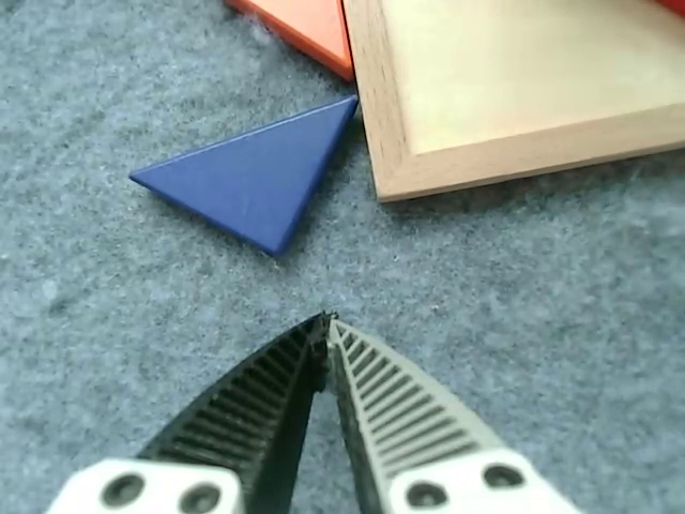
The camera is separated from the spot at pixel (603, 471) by 13 centimetres.
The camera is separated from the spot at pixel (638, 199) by 13 centimetres.
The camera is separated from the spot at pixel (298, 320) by 14 centimetres.
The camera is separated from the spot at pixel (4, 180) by 15 centimetres.
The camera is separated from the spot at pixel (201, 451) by 8 centimetres.
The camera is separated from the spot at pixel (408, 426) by 9 centimetres.
